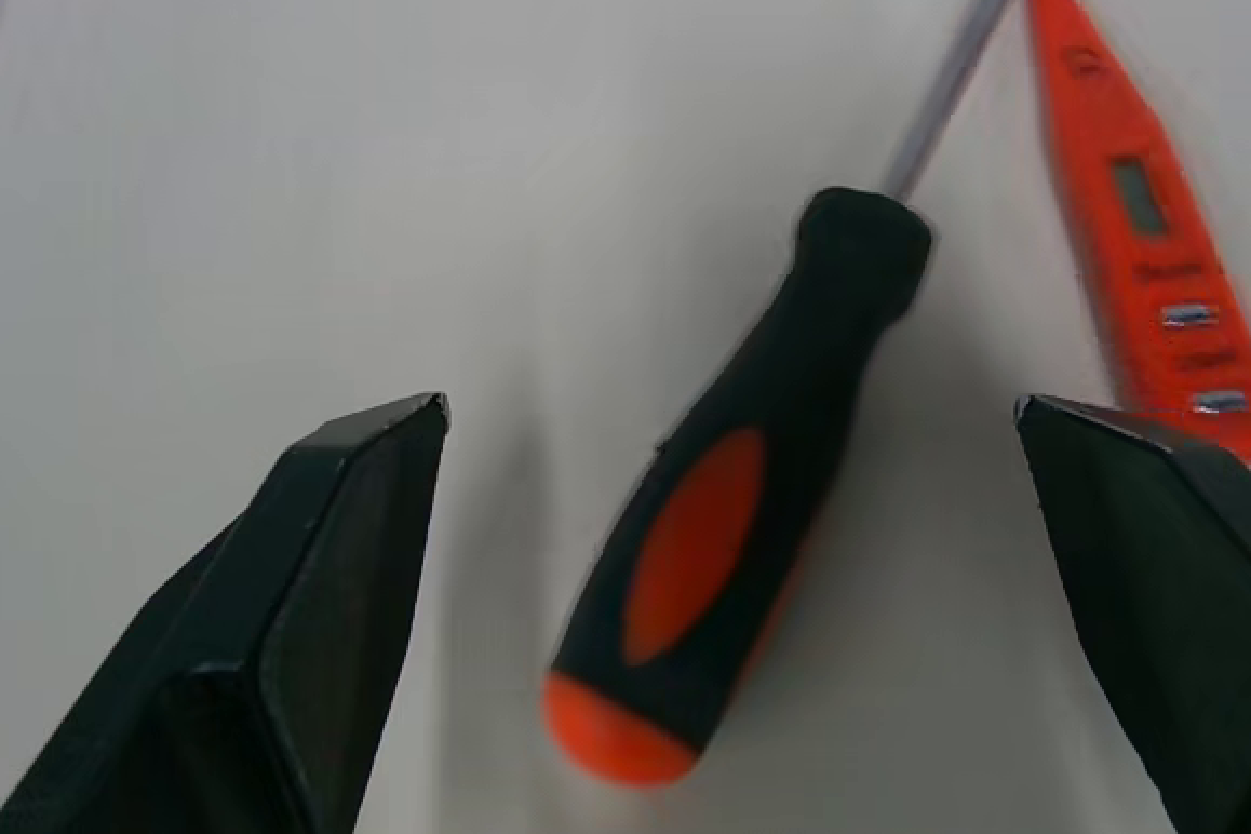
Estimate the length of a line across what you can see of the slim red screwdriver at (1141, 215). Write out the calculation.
Real size ≈ 1.9 cm
Opposite edges: (1074, 245), (1192, 194)
Size in the image = √((1192 - 1074)² + (245 - 194)²) = 129 px
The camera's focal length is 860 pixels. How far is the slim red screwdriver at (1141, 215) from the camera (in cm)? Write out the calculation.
Distance = focal length × real size / size in the image = 860 × 1.9 / 129 = 12.7 cm
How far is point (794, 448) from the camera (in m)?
0.11
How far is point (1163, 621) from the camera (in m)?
0.07
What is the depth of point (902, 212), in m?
0.13
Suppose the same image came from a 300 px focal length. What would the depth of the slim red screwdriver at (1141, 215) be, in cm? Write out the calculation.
Distance = focal length × real size / size in the image = 300 × 1.9 / 129 = 4.4 cm
